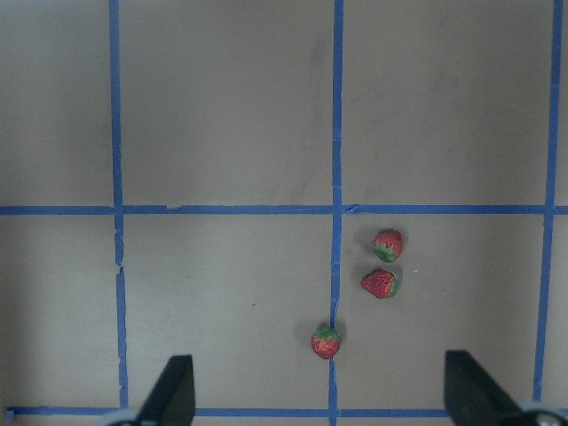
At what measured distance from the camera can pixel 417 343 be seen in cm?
47.0

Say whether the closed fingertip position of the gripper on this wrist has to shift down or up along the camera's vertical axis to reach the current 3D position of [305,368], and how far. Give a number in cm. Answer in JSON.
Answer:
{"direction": "down", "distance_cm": 11.9}

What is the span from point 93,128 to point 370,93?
0.305m

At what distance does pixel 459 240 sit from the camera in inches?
18.10

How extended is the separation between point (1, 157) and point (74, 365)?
249 millimetres

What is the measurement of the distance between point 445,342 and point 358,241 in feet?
0.503

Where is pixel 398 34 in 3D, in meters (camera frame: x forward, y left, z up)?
(0.440, -0.122, 0.193)

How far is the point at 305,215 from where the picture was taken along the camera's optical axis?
0.459 meters

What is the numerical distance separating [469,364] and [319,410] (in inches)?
15.31

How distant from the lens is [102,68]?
1.462 feet

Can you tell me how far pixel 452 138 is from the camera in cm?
45.0

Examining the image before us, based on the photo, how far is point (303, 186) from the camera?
45.6 centimetres

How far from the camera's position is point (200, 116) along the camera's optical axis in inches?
17.70

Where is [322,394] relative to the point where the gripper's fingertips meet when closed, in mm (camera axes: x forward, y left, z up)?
(315, -31, -150)

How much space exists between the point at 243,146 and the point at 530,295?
0.362 m

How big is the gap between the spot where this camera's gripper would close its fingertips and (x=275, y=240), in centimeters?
30.3

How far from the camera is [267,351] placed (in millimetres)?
472

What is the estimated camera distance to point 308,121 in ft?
1.474

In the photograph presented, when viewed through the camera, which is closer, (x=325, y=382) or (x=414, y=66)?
(x=414, y=66)

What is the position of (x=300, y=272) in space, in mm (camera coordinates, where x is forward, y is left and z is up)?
(464, -17, -66)

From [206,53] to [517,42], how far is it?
33.5 cm

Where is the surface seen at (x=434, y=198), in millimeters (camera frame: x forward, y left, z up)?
(456, -165, 18)

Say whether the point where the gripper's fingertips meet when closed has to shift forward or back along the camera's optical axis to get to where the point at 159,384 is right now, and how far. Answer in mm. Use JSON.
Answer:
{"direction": "back", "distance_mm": 36}
